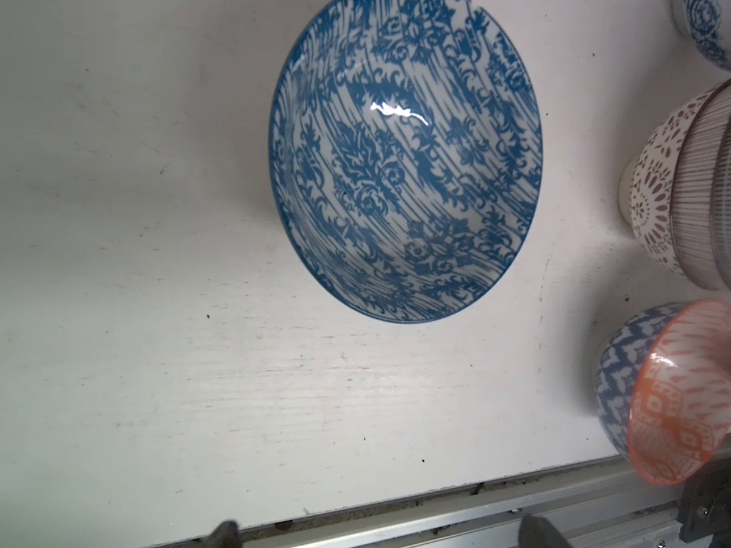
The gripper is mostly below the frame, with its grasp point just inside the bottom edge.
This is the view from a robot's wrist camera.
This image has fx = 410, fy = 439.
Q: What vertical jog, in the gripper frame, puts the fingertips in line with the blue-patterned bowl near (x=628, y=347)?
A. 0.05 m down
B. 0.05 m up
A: A. 0.05 m down
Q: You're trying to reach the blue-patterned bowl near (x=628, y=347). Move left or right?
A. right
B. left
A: A. right
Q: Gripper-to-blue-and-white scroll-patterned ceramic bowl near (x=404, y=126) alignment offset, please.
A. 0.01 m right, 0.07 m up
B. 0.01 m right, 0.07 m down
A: A. 0.01 m right, 0.07 m up
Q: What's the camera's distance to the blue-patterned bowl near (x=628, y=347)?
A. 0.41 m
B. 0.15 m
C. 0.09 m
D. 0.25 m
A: D. 0.25 m
